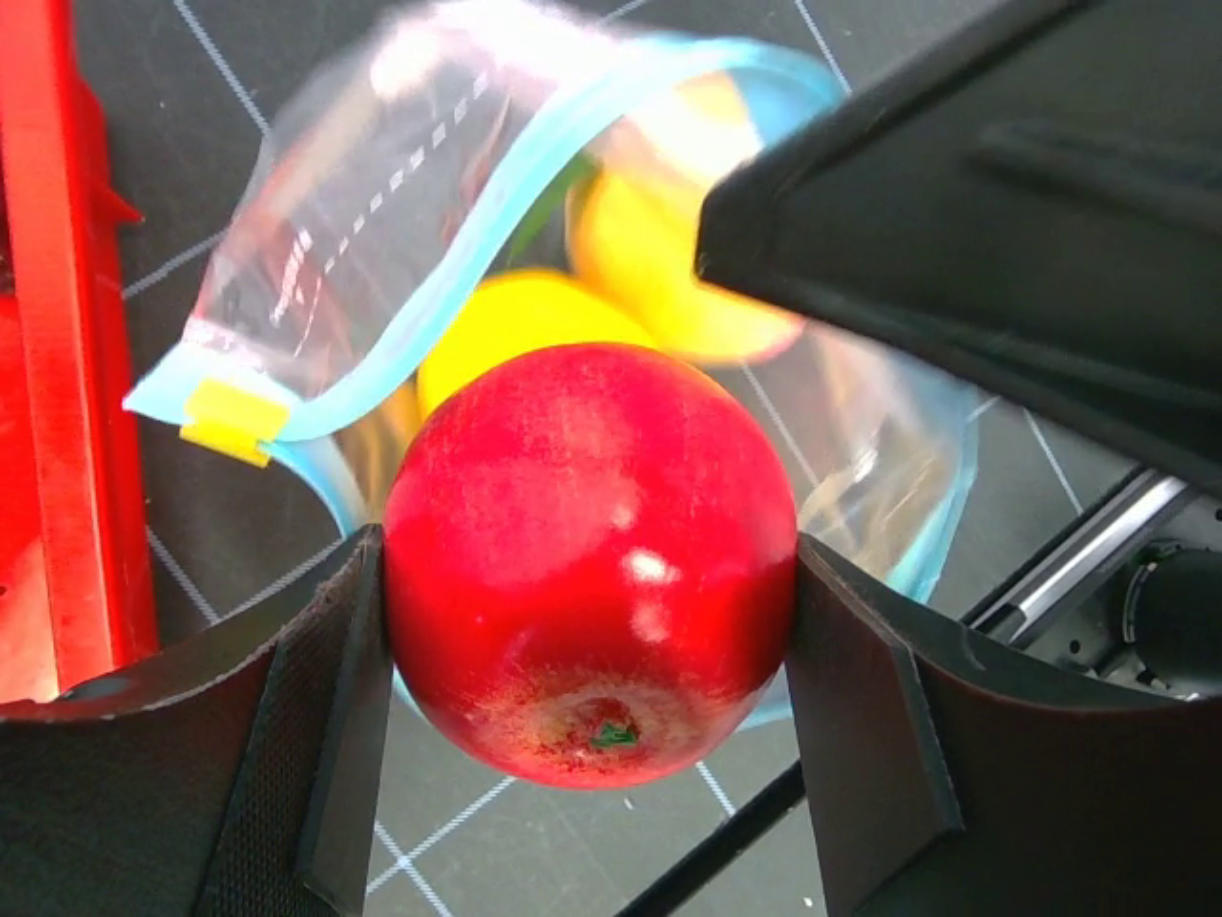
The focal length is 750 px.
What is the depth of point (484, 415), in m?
0.121
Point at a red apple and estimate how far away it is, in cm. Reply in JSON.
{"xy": [592, 530], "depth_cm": 10.8}
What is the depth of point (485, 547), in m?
0.110
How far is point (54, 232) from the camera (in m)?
0.174
